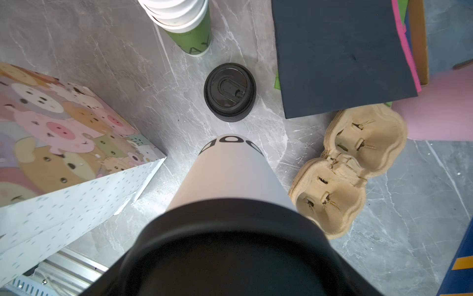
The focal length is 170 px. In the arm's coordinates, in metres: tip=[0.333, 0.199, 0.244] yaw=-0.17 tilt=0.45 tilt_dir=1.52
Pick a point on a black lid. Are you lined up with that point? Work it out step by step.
Black lid: pixel (230, 85)
Spot straight below the gripper: (235, 167)
Offset right in the image ≈ -0.008 m
Offset up in the image ≈ 0.133 m
Image right, in the arm's axes = (cos(yaw), sin(yaw)) = (cos(-0.17), sin(-0.17)) = (0.986, -0.169)
Image up, in the arm's axes = (-sin(yaw), cos(yaw)) = (0.169, 0.986)
Move = offset right × image right + offset up × image up = -0.008 × (0.986, -0.169) + 0.133 × (0.169, 0.986) = (0.015, 0.132) m
Goal = tip + move = (0.333, 0.199) + (0.015, 0.132) = (0.348, 0.331) m
Distance to move = √(0.015² + 0.132²) = 0.133 m
Lined up (within 0.02 m)? 0.133 ≥ 0.02, so no
